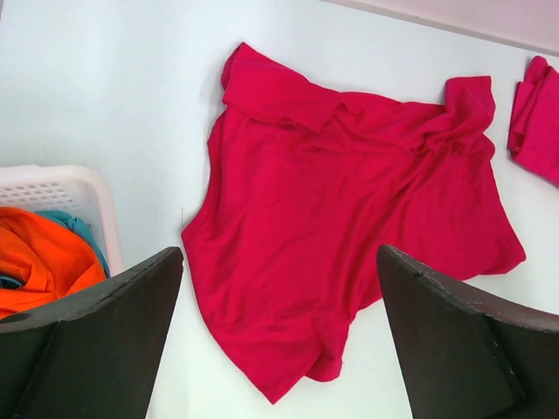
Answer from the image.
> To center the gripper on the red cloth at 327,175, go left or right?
Right
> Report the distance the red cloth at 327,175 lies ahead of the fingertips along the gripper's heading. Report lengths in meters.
0.298 m
